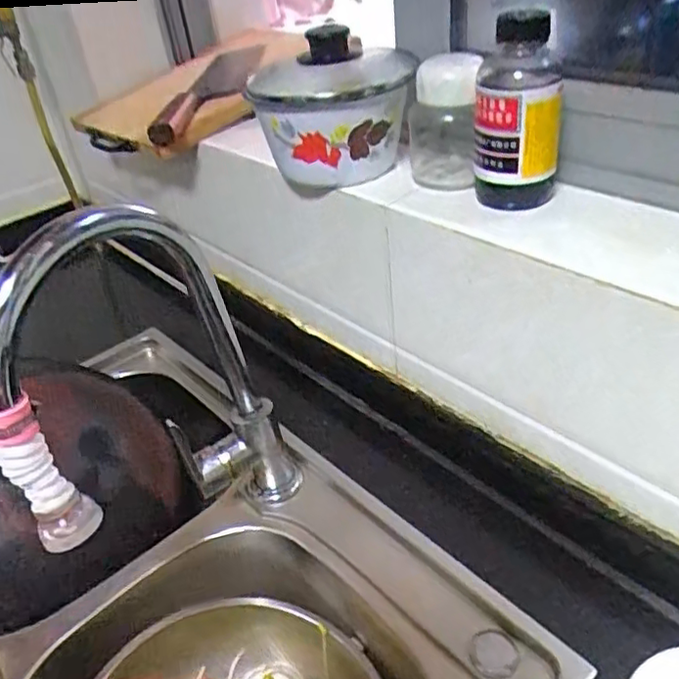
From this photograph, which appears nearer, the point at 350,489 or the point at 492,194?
the point at 492,194

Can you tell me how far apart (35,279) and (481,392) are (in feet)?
3.672

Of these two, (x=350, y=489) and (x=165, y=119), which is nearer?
(x=350, y=489)

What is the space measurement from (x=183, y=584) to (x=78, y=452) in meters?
0.179

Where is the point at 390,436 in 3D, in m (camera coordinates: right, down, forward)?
(0.059, 0.112, 0.713)

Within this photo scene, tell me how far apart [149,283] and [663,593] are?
3.502ft

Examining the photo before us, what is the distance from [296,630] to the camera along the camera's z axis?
0.679 metres

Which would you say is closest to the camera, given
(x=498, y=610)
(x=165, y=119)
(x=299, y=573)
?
(x=498, y=610)

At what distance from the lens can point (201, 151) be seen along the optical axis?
827 mm

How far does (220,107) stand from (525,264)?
623 millimetres

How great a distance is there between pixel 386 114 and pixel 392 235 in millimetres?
108

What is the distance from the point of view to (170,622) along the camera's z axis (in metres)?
0.621

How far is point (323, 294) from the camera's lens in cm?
79.7

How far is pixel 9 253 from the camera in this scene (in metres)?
1.300

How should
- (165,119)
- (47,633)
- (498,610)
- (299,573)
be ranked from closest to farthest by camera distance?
(498,610) → (47,633) → (299,573) → (165,119)

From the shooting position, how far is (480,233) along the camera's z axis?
51.1 centimetres

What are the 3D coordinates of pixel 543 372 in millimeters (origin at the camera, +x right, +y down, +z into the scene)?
(172, 28, 520)

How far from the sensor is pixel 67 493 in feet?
1.367

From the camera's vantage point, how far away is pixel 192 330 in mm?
1309

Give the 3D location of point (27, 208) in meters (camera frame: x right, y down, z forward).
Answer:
(-0.600, -0.252, 1.191)

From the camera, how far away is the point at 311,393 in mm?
790

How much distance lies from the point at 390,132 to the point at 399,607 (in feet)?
1.432

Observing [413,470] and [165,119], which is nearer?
[413,470]
